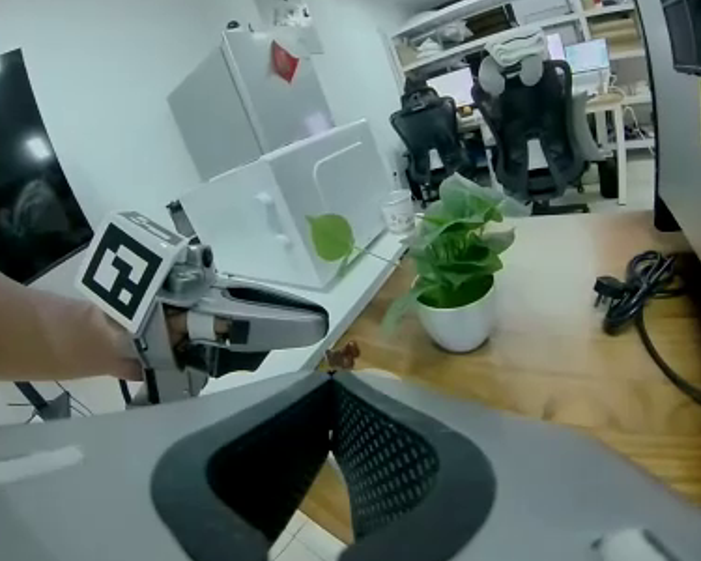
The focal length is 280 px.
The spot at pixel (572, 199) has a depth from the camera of 5 feet.
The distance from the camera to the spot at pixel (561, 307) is 1 foot.
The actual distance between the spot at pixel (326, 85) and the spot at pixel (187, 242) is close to 7 feet.
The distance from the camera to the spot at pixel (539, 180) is 4 feet.
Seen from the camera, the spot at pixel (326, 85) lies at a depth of 6 feet.
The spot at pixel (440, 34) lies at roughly 9 feet from the camera.
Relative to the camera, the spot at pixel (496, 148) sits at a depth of 5 feet.
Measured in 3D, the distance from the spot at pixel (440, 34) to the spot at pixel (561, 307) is 13 feet.
